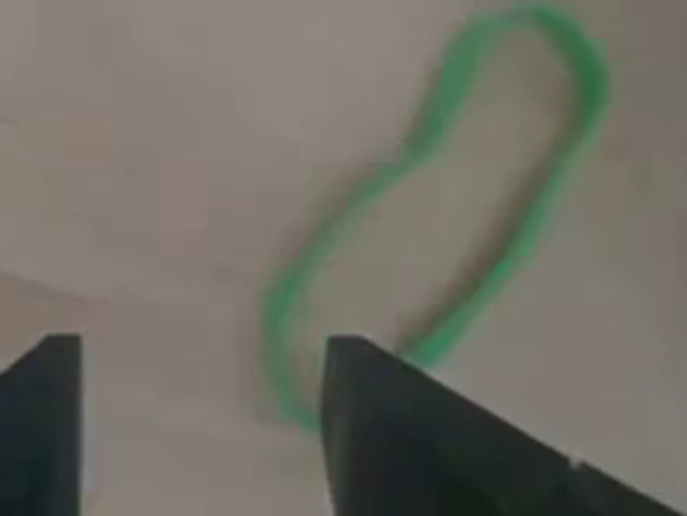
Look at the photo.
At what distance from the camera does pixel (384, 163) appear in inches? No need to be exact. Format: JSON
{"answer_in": 6}
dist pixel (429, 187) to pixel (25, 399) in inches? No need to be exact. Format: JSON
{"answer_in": 4}
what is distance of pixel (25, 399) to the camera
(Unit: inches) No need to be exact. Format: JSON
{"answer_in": 3}
